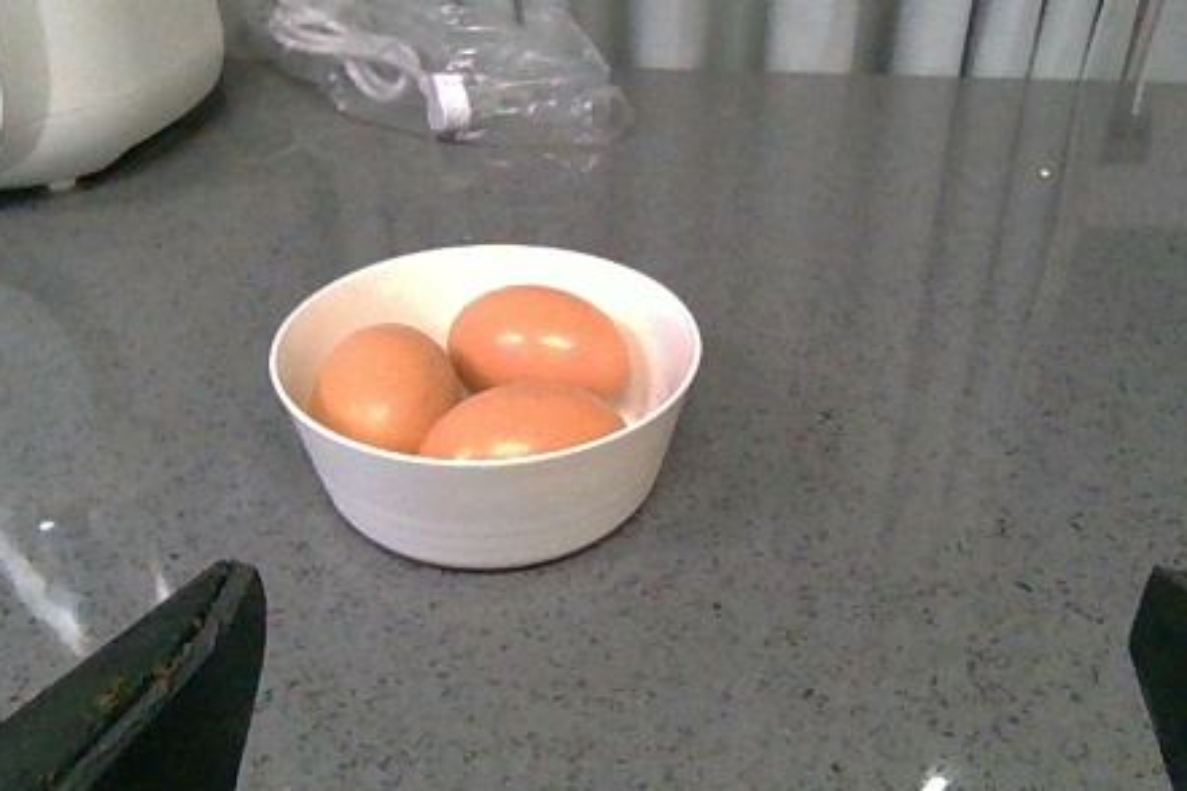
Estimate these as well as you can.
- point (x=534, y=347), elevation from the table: 3.6 centimeters
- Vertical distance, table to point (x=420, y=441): 3.0 centimeters
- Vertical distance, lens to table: 19.8 centimeters
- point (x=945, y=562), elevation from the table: 0.0 centimeters
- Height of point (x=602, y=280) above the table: 4.4 centimeters
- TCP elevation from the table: 12.8 centimeters
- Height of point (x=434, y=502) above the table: 3.3 centimeters
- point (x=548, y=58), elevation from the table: 3.8 centimeters
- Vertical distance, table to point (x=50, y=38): 7.8 centimeters
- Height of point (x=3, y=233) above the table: 0.0 centimeters
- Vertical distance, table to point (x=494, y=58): 4.0 centimeters
